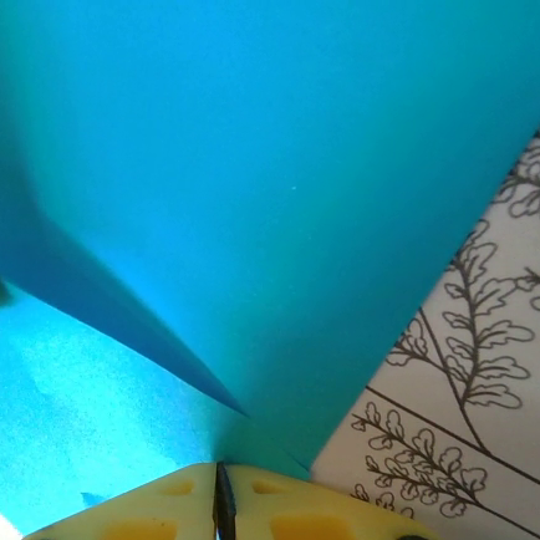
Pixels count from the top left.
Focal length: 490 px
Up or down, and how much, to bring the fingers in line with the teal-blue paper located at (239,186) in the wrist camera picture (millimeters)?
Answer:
Up 57 mm.
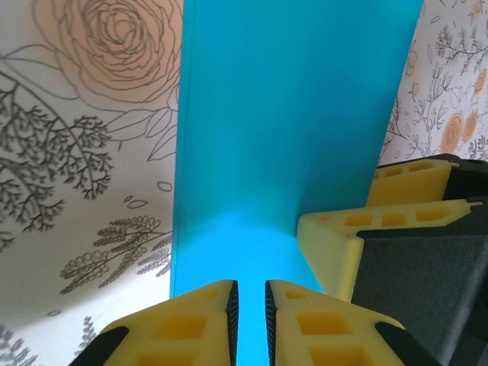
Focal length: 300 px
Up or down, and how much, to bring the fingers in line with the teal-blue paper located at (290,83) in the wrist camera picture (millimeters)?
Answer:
Up 57 mm.
